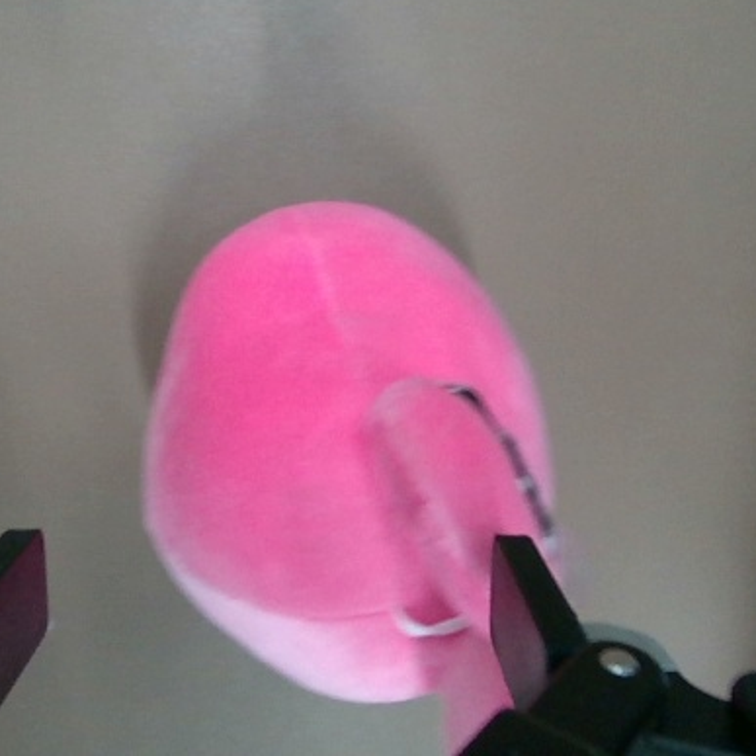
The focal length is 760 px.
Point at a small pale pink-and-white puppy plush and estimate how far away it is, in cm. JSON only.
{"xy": [333, 481], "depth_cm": 20.0}
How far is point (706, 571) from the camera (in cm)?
39.3
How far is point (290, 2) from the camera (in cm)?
31.7
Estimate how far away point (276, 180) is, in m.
0.329
